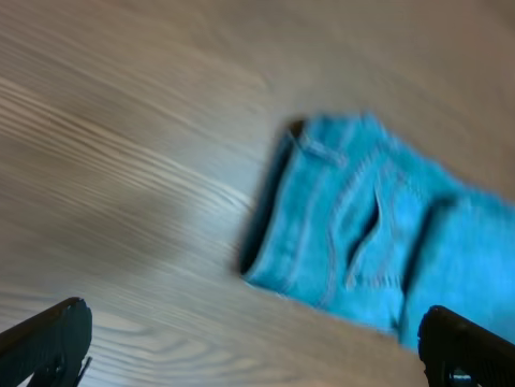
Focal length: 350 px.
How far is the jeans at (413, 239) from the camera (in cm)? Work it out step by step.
True size: about 19.9 cm
Edge pixels: (378, 329), (442, 169)
Size in the image = sqrt((442 - 378)^2 + (329 - 169)^2) = 172 px
Distance from the camera = focal length * true size / size in the image = 350 * 19.9 / 172 = 40.5 cm
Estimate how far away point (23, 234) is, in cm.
31.5
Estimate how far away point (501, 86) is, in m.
0.48
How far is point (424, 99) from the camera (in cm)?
43.9
